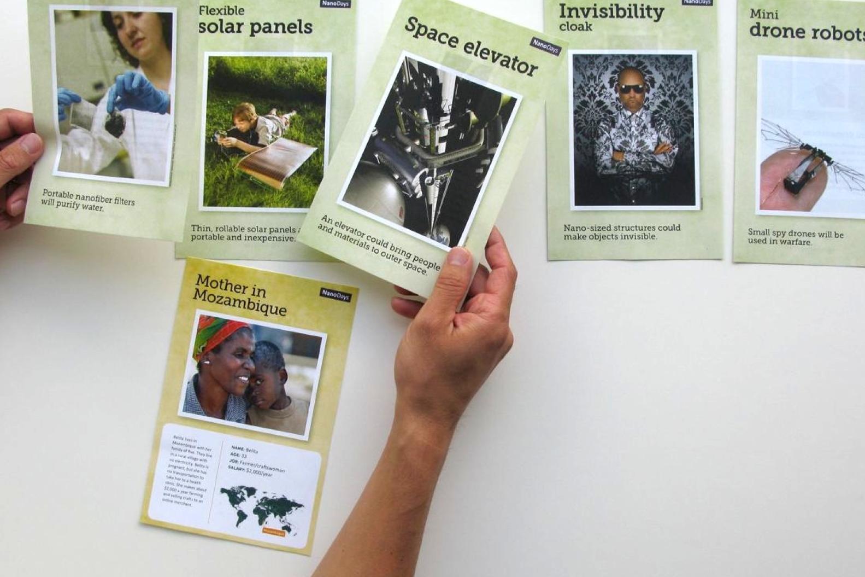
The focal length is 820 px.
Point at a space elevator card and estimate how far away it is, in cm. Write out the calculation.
Location: (431, 139)
Edges: (364, 269), (496, 18)
Apparent size = sqrt((496 - 364)^2 + (269 - 18)^2) = 284 px
Physical size: about 20.7 cm
Depth = focal length * physical size / apparent size = 820 * 20.7 / 284 = 59.8 cm
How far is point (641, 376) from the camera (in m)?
0.623
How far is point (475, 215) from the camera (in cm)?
59.1
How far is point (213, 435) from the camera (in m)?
0.615
